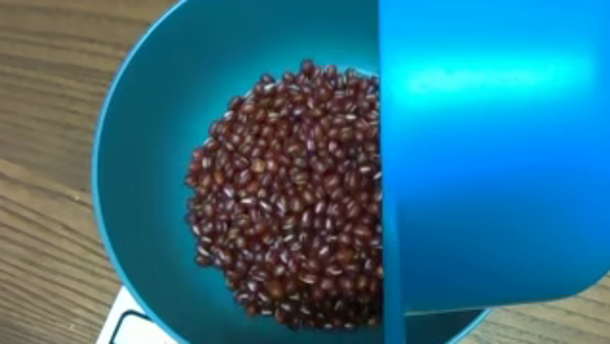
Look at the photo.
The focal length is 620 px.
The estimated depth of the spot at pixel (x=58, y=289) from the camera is 332 mm.
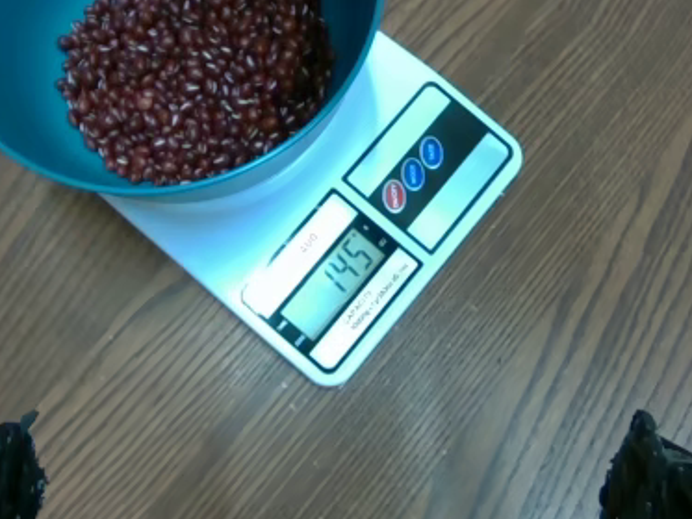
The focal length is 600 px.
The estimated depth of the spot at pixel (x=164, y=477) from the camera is 277 mm.
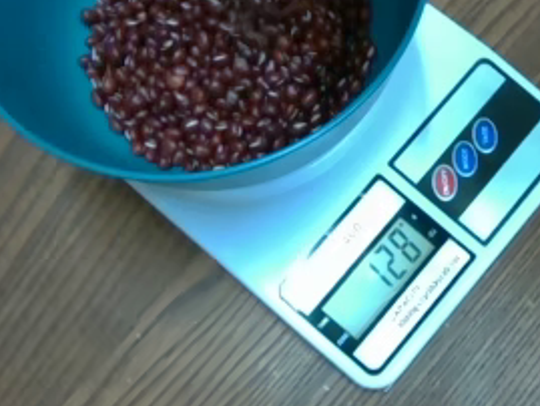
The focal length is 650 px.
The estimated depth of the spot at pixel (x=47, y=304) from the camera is 315 mm.
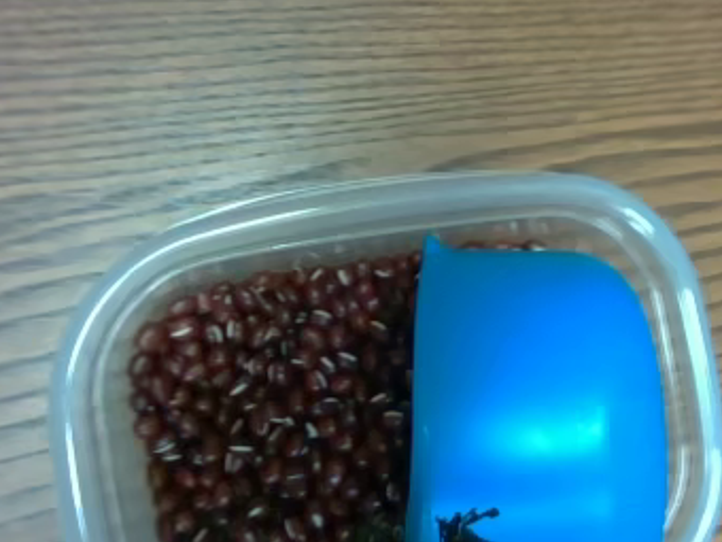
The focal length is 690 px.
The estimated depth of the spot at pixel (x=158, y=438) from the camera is 169 mm.
